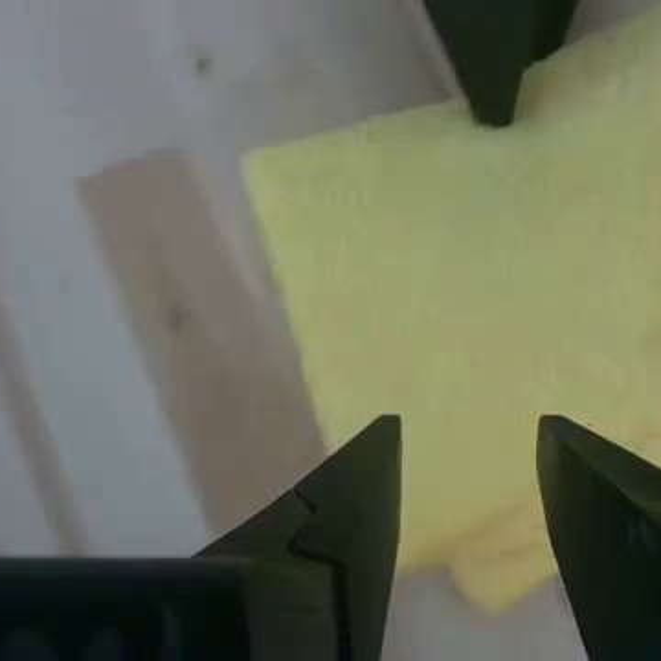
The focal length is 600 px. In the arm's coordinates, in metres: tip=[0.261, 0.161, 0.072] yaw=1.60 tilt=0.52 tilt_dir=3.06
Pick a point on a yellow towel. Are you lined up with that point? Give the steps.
Yellow towel: at (540, 331)
Where the gripper would land: (433, 434)
Error right in the image ≈ 0.035 m
Error up in the image ≈ 0.033 m
Image right, in the arm's axes = (cos(yaw), sin(yaw)) = (cos(1.60), sin(1.60)) = (-0.029, 1.000)
Image up, in the arm's axes = (-sin(yaw), cos(yaw)) = (-1.000, -0.029)
Move = error right * image right + error up * image up = 0.035 * (-0.029, 1.000) + 0.033 * (-1.000, -0.029) = (-0.034, 0.034) m
New position = tip + move = (0.261, 0.161) + (-0.034, 0.034) = (0.227, 0.195) m
Length of the move = sqrt((-0.034)^2 + 0.034^2) = 0.048 m
Lined up (within 0.02 m)? 0.048 >= 0.02, so no
